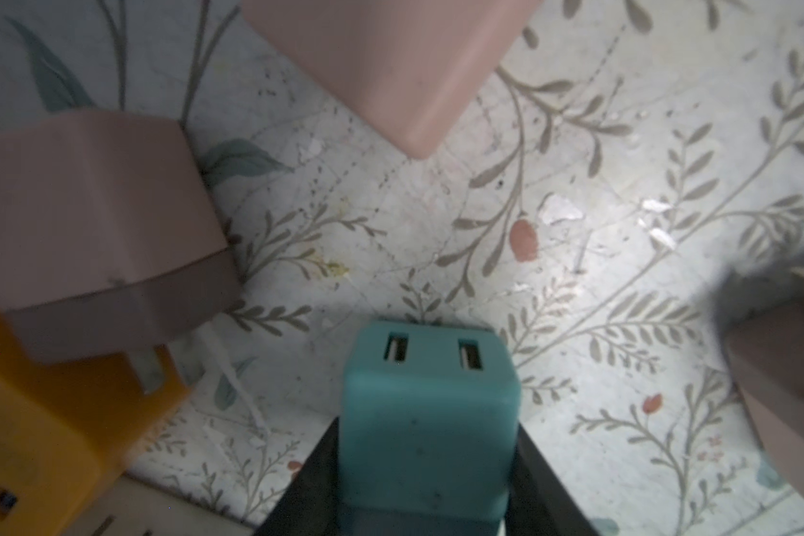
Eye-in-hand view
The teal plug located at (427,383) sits 3 cm from the gripper's fingertips.
